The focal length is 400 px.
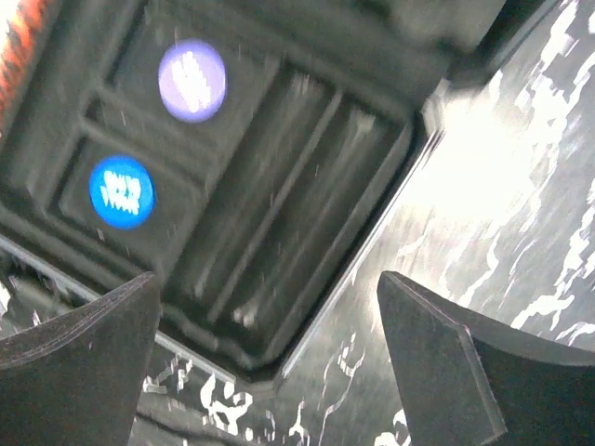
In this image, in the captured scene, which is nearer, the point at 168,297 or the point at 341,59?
the point at 341,59

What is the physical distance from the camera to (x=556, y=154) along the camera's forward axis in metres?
0.28

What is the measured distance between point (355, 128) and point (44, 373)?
0.24m

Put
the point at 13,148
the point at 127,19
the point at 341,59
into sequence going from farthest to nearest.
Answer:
the point at 13,148 → the point at 127,19 → the point at 341,59

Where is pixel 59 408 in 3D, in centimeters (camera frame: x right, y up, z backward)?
(-4.7, -3.6, -7.5)

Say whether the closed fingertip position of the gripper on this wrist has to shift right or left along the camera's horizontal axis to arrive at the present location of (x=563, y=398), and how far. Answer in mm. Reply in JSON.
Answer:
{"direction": "right", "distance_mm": 53}

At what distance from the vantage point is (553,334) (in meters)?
0.29

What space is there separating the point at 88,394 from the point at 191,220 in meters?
0.22

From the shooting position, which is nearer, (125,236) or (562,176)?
(562,176)

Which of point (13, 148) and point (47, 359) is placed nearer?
point (47, 359)

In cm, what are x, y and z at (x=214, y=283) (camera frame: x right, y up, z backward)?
(-6.4, -4.7, -30.5)

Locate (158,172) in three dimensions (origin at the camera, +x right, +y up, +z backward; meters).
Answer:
(-0.102, 0.037, -0.291)

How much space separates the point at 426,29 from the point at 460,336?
184 millimetres

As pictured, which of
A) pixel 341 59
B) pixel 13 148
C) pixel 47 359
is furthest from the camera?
pixel 13 148

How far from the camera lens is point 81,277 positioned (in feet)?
0.92

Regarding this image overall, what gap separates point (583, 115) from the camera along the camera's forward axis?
27.3cm

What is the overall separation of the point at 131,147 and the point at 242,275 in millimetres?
124

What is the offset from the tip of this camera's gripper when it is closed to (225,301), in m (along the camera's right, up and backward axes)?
(-0.039, -0.041, -0.158)

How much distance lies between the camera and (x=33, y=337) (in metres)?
0.08

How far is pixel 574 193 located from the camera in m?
0.28

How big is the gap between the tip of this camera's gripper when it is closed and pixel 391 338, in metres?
0.05

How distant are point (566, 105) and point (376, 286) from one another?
0.17 meters

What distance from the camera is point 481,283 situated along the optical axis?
0.29 m

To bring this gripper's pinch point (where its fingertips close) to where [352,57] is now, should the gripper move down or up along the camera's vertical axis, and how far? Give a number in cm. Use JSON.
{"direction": "up", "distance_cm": 11.6}

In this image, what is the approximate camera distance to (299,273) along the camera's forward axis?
0.967 ft

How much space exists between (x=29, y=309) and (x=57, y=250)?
0.08 metres

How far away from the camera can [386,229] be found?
291 mm
